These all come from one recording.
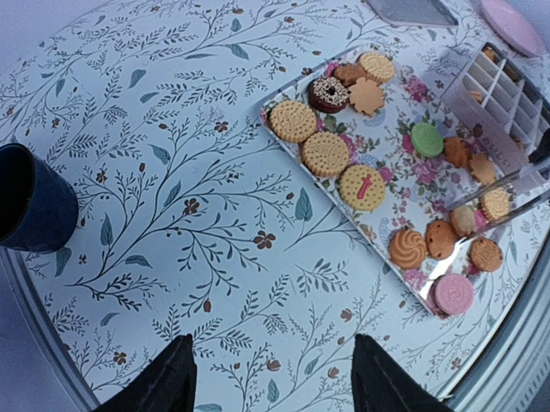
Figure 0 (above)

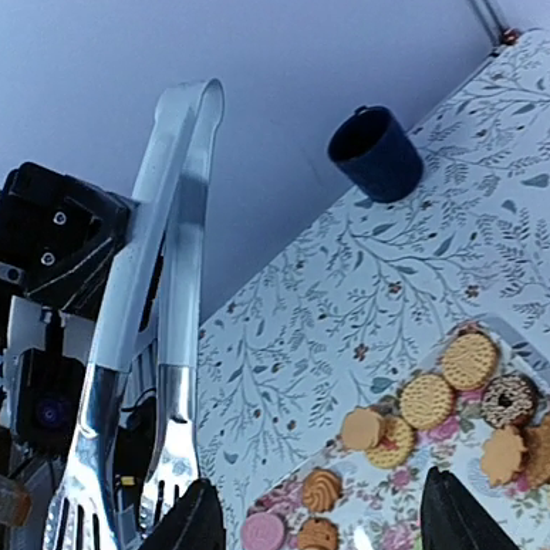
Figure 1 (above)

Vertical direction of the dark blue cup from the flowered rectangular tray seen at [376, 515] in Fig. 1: up
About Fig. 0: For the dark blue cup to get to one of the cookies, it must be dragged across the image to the right.
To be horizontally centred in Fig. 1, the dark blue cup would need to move left.
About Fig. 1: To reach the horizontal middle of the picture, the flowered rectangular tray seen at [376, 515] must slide left.
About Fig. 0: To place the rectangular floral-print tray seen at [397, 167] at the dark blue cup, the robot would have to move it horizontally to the left in the image.
